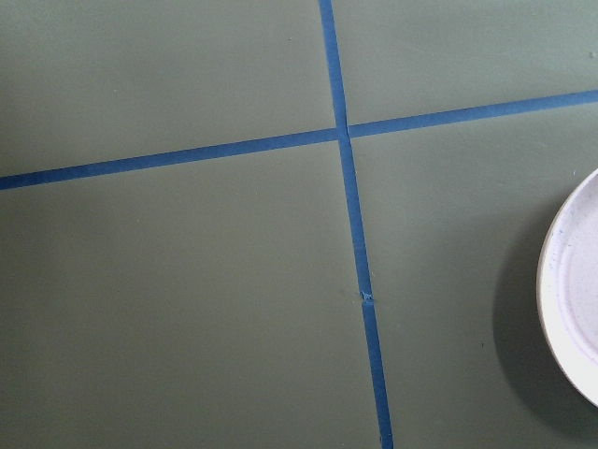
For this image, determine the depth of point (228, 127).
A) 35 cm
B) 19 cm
A
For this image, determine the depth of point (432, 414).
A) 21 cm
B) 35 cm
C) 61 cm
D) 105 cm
B
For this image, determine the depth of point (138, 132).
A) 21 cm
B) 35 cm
B
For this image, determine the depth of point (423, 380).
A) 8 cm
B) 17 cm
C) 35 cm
C
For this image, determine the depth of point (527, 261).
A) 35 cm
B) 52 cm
A
